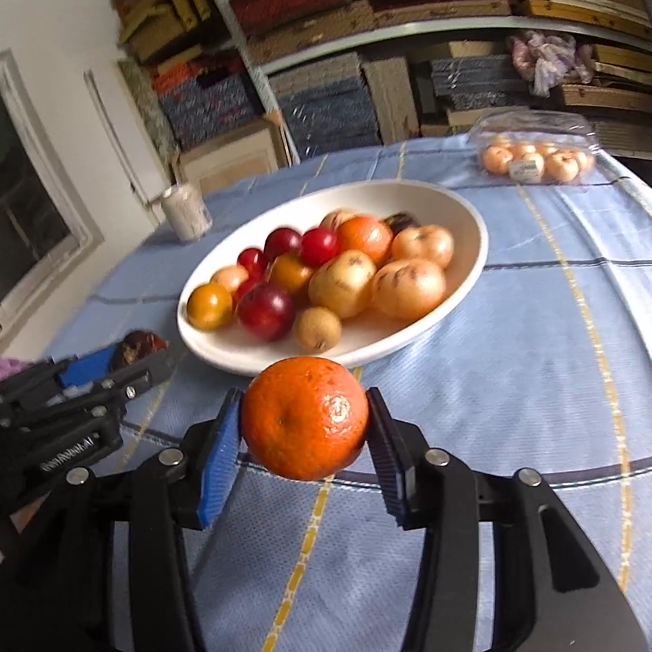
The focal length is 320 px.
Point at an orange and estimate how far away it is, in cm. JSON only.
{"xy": [306, 407], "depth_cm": 9.8}
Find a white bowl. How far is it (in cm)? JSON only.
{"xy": [378, 195], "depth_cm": 31.5}
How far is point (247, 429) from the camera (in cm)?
10.3
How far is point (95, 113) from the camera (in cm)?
106.4
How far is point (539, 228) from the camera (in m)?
0.227
